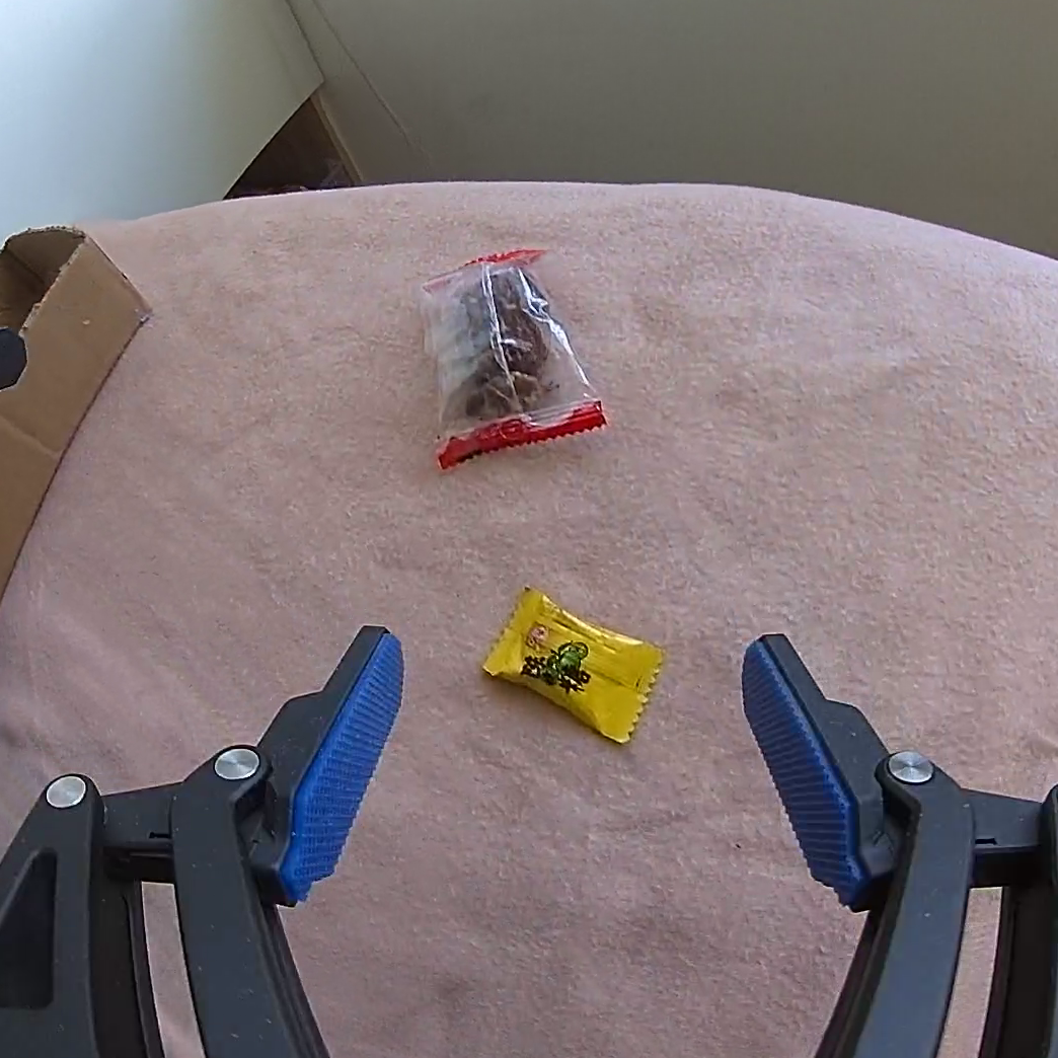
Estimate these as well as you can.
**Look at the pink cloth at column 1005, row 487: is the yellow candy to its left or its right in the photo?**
left

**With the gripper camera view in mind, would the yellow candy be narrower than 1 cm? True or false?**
False.

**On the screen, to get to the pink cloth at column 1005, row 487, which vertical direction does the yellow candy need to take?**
up

